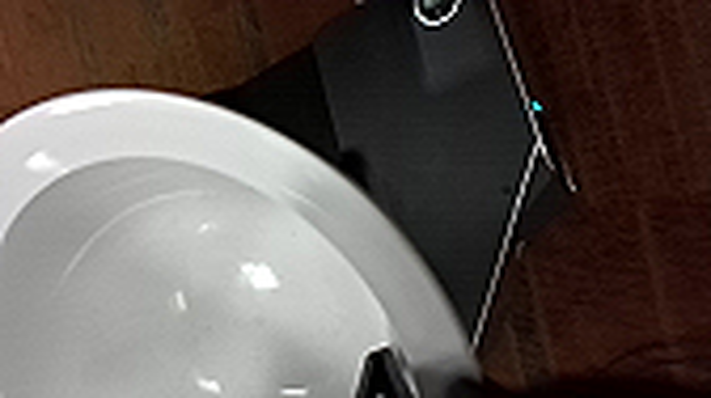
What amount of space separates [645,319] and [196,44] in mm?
1098

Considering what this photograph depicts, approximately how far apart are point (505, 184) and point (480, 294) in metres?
0.119

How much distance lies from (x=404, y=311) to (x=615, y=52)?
2.197 ft

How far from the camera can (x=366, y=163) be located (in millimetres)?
478

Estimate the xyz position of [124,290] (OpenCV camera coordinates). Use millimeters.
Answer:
(-92, 37, 153)

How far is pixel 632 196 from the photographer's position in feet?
1.968

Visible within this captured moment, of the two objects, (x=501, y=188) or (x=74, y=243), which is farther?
(x=501, y=188)

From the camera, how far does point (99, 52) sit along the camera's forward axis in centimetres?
116.3

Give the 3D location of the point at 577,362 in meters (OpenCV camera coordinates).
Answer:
(0.381, 0.280, 0.653)

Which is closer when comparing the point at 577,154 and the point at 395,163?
the point at 395,163

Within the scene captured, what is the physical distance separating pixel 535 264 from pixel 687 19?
42.8 cm

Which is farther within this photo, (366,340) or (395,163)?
(395,163)

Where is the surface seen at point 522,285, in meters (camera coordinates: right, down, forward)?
(0.299, 0.155, 0.681)

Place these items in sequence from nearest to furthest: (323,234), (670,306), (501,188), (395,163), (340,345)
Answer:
(323,234)
(340,345)
(501,188)
(395,163)
(670,306)

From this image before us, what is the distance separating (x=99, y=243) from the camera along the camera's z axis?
0.154 metres

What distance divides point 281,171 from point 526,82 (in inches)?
14.09

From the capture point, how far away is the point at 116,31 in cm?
111.4

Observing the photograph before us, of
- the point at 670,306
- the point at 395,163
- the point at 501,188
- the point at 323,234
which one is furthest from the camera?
the point at 670,306

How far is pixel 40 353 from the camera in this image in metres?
0.147

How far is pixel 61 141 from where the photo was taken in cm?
13.7

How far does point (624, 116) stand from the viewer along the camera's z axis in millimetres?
597

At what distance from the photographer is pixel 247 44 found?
0.893 metres

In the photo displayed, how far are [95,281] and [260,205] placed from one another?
0.074 m
